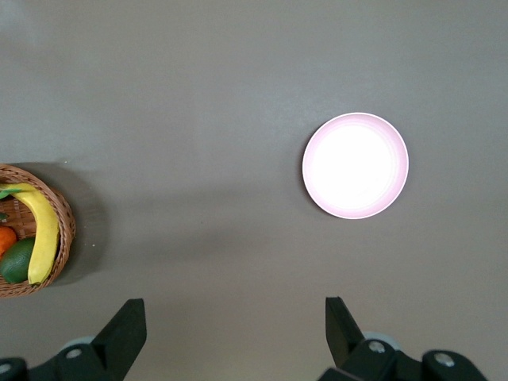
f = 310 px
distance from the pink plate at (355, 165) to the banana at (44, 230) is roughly 57.9 cm
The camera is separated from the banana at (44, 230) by 53.5 cm.
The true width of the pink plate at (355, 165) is 20.2 cm.
